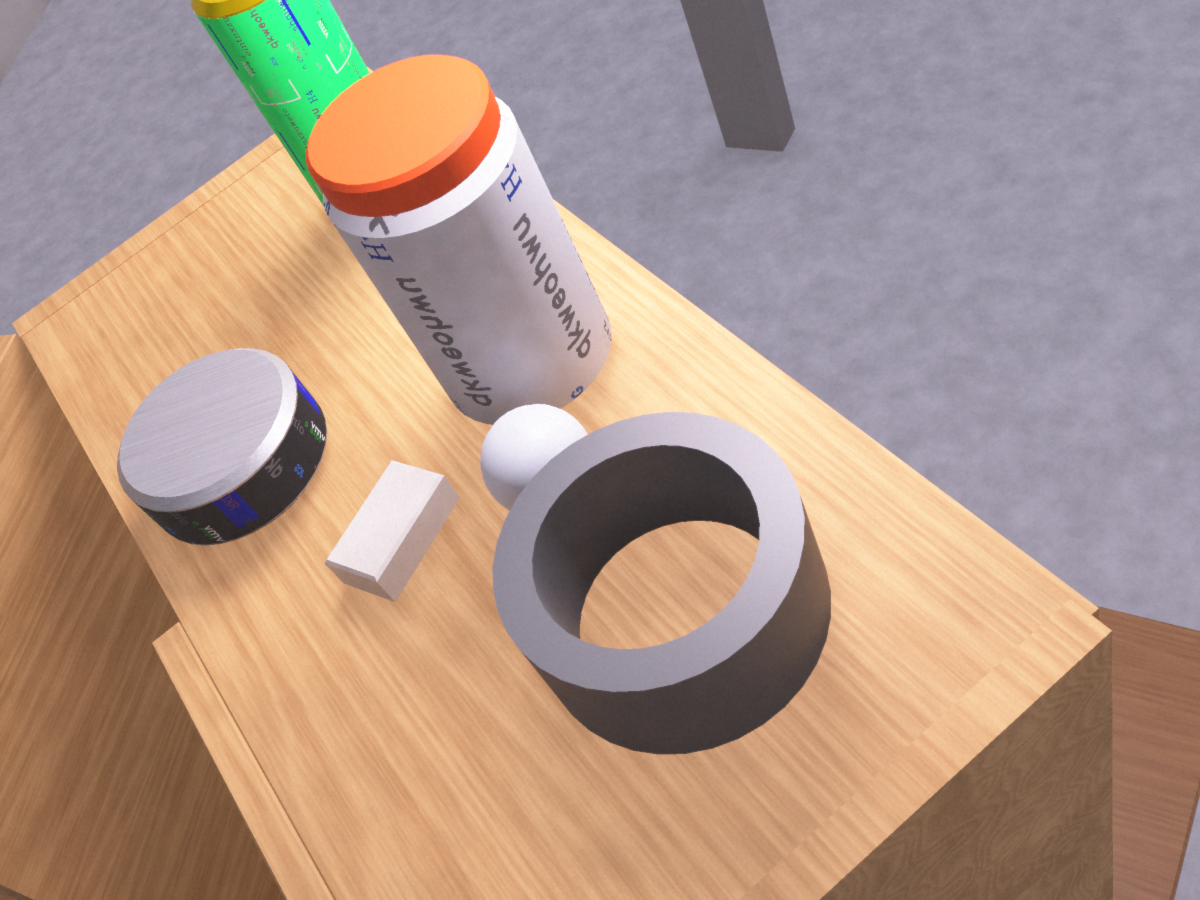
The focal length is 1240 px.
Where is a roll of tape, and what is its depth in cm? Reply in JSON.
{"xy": [629, 503], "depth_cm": 44.3}
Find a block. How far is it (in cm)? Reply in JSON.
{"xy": [393, 530], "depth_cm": 47.4}
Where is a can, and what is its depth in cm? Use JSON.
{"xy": [222, 446], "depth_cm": 50.8}
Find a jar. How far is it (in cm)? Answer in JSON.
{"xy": [460, 235], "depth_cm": 42.5}
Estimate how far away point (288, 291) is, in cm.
61.2
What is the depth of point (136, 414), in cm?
53.8
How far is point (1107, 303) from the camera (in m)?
2.344
